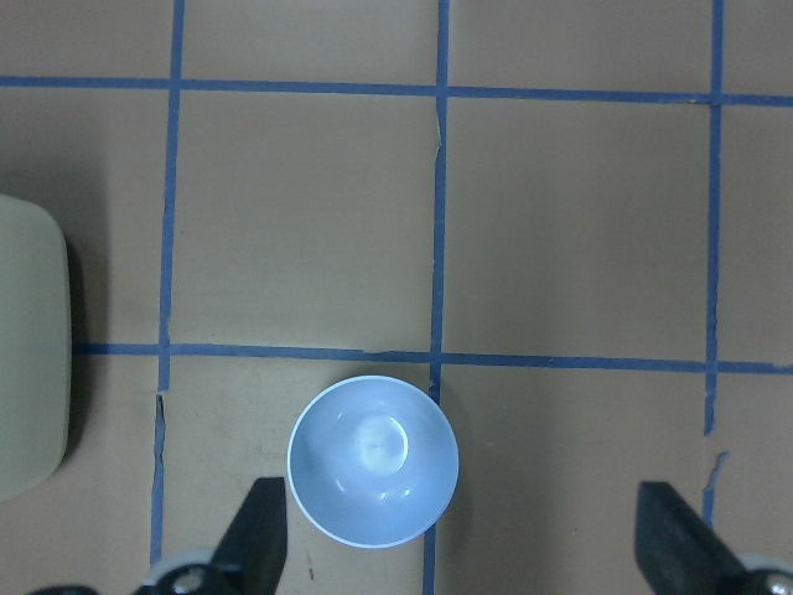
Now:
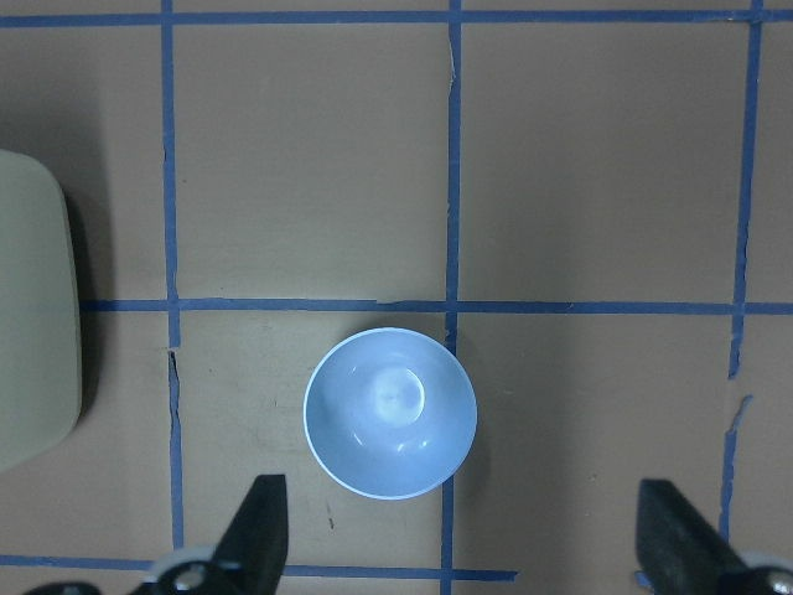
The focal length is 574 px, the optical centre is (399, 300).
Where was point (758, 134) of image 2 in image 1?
[724, 203]
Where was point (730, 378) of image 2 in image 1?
[705, 435]
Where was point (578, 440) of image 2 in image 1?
[557, 493]
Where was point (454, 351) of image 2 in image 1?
[437, 401]
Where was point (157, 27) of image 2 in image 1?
[165, 92]
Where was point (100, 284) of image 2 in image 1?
[94, 328]
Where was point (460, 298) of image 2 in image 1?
[444, 349]
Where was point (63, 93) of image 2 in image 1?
[73, 146]
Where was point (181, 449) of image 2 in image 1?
[163, 494]
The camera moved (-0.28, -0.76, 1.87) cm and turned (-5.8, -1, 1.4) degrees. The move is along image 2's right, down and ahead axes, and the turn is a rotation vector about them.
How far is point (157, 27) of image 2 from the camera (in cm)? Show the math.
In image 1: (165, 92)
Lens distortion: small
Without the rotation = (165, 92) rotated by (5.8, 1, -1.4) degrees = (161, 31)
Disparity in x = 161 - 157 = 4 px, too small to triangulate
Estimated depth: about 48.1 cm
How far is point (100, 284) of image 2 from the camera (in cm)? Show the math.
In image 1: (94, 328)
Lens distortion: small
Without the rotation = (94, 328) rotated by (5.8, 1, -1.4) degrees = (107, 277)
Disparity in x = 107 - 100 = 7 px, too small to triangulate
Estimated depth: about 50.5 cm
